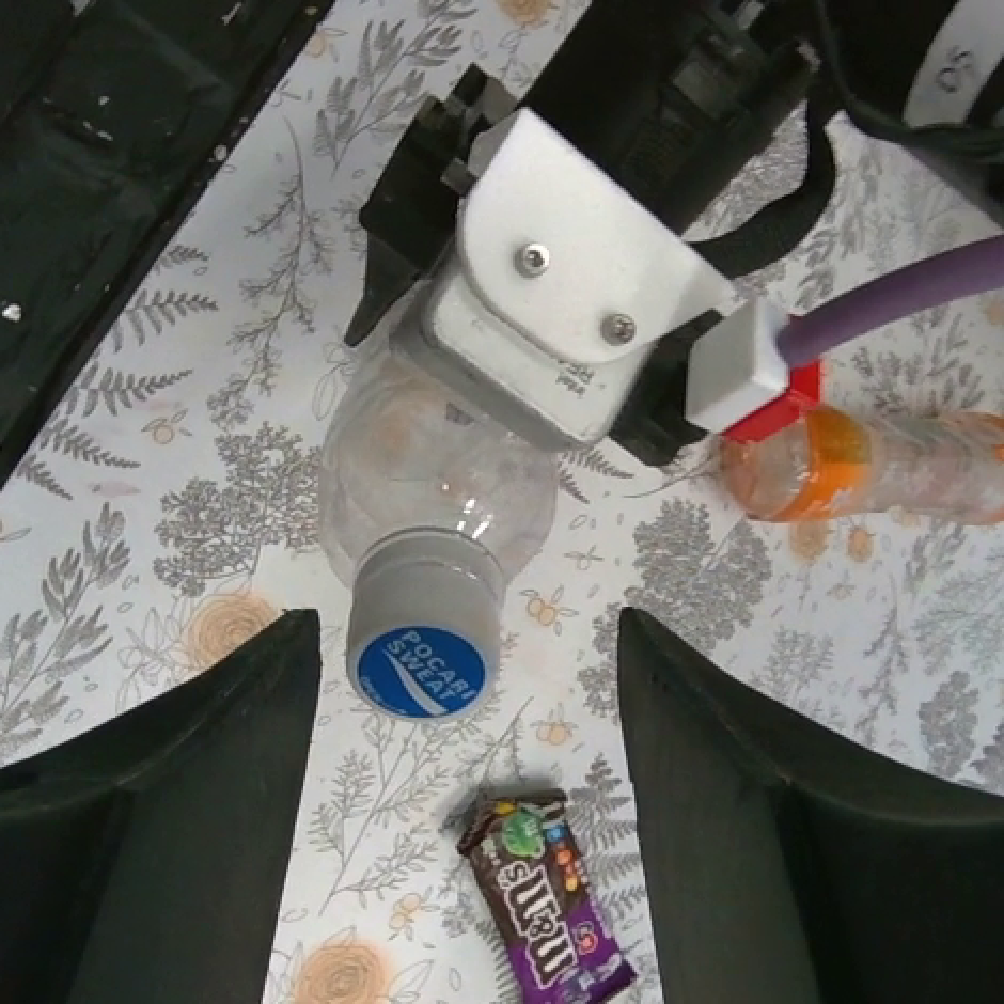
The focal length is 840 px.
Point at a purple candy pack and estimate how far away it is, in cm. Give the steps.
Position in the image: (520, 844)
Opposite edges: (499, 926), (586, 892)
Apparent size = sqrt((586 - 499)^2 + (926 - 892)^2) = 93 px
True size: about 4.7 cm
Distance from the camera = focal length * true size / apparent size = 840 * 4.7 / 93 = 42.5 cm
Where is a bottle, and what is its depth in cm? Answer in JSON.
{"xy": [966, 468], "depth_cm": 41.3}
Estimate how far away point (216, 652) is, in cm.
35.4
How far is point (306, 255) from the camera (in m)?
0.353
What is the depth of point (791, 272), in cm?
44.6
